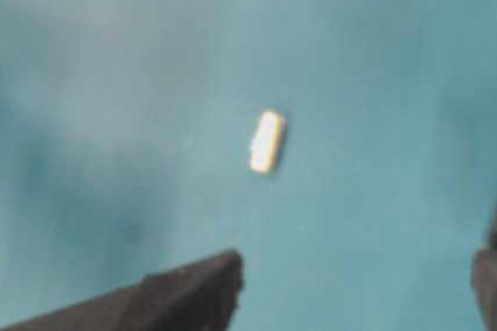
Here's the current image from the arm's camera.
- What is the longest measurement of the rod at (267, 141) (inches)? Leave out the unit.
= 1.1
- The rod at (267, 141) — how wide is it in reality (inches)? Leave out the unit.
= 0.6
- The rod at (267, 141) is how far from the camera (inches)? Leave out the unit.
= 12.7
